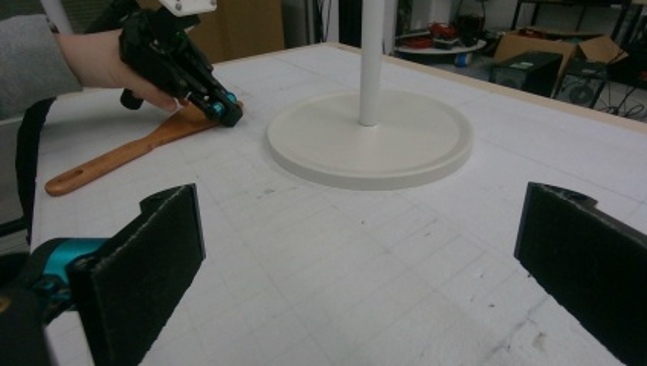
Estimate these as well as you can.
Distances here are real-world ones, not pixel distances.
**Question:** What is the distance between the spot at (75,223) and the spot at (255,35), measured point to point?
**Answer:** Approximately 178.2 cm.

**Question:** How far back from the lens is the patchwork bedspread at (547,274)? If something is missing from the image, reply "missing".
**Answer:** missing

